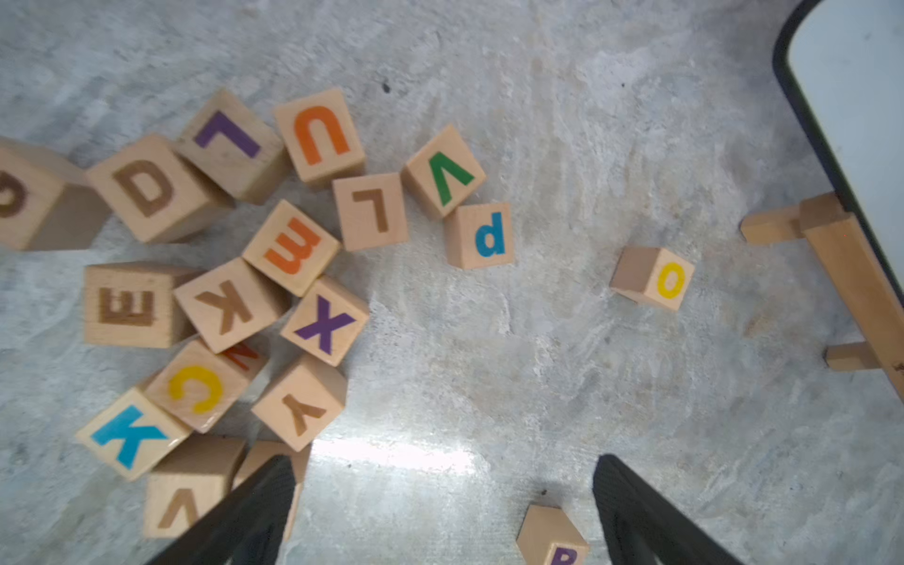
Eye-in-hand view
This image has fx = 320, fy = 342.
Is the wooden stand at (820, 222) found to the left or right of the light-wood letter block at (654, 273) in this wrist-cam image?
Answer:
right
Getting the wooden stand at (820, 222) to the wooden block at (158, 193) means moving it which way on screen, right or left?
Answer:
left
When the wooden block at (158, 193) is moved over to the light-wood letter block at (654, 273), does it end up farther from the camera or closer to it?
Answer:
farther
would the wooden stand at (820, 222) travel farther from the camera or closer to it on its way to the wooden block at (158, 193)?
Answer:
closer
